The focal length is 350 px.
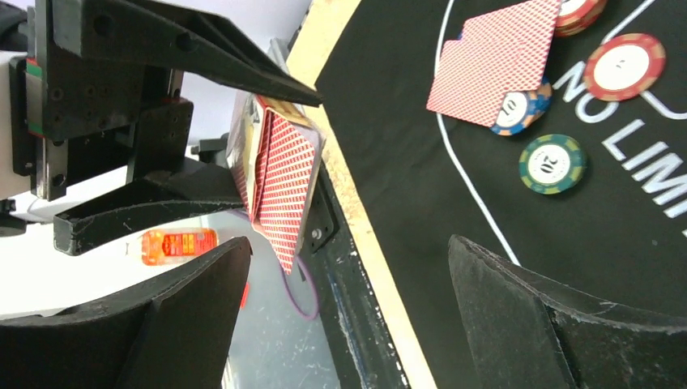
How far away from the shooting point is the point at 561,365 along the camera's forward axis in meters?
0.07

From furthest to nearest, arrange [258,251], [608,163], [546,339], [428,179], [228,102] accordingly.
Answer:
1. [228,102]
2. [258,251]
3. [428,179]
4. [608,163]
5. [546,339]

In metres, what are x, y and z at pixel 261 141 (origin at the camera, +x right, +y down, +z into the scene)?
(-0.044, -0.028, 0.173)

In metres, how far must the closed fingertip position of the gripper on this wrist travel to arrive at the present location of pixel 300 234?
0.02

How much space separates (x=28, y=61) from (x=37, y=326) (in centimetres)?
12.9

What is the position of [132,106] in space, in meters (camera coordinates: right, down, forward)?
(-0.108, -0.046, 0.173)

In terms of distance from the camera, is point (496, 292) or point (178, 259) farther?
point (178, 259)

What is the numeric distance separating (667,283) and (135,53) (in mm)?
287

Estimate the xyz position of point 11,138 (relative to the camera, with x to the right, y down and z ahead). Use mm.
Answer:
(-134, -24, 138)

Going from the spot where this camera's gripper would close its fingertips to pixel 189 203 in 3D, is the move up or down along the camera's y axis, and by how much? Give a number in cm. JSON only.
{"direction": "up", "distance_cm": 2.4}

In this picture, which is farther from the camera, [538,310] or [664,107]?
[664,107]

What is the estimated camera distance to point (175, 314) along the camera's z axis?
3.36 inches

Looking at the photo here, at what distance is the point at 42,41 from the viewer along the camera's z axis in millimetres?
125

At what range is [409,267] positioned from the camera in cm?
35.0

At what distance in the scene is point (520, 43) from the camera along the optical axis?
24.9 cm

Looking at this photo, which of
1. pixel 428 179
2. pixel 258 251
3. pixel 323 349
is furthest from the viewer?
pixel 258 251

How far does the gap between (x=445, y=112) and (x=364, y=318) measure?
0.785 feet

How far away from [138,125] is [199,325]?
0.430 ft

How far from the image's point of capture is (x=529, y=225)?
0.26 m

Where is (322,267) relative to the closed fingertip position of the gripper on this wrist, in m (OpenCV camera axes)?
(-0.034, 0.064, 0.319)

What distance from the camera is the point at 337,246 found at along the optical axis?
0.45 meters

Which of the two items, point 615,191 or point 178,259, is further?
point 178,259

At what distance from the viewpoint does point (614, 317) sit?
0.07 m

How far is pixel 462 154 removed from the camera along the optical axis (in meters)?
0.30

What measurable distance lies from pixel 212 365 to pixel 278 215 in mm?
74

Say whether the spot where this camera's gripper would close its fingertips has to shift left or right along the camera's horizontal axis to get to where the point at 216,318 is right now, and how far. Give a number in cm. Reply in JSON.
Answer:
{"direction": "left", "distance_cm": 4.1}

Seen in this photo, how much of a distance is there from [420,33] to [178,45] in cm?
26.4
